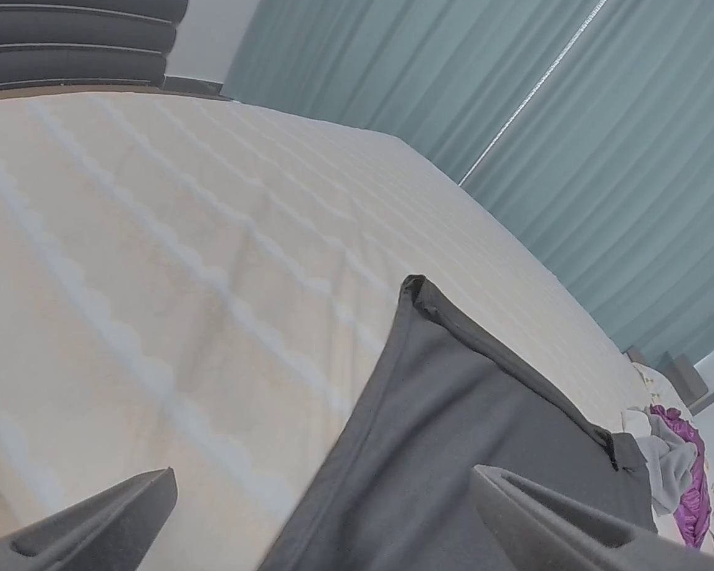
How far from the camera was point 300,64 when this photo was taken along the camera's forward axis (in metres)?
1.69

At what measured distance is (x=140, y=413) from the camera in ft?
0.41

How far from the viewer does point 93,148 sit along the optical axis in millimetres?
229

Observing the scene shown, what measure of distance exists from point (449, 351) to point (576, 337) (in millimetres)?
661

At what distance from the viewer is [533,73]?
127.2 cm

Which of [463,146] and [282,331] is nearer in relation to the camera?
[282,331]

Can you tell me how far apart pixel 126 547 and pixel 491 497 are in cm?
10.0

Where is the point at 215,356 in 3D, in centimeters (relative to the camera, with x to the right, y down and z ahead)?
(-8.2, 4.0, 17.1)

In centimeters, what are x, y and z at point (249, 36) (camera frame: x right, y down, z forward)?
(-65.2, -163.4, 173.5)

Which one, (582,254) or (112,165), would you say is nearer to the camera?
(112,165)

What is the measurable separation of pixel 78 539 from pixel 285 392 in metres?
0.14

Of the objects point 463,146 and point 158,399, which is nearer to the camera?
point 158,399

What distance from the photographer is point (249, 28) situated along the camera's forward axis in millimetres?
1707

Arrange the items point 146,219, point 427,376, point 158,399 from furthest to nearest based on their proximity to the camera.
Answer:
point 427,376 → point 146,219 → point 158,399

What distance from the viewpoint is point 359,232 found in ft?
1.29

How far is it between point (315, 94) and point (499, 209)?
1202mm

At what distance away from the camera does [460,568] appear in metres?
0.15

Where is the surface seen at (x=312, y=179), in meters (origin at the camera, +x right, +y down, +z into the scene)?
(-0.060, -0.150, 0.441)

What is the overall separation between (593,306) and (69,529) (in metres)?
1.99

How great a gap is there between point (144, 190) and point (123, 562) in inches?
10.38

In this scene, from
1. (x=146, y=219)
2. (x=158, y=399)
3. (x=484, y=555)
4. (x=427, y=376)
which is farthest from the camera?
(x=427, y=376)

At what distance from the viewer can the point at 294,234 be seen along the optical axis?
0.31 metres

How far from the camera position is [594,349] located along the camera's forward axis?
82.5 centimetres
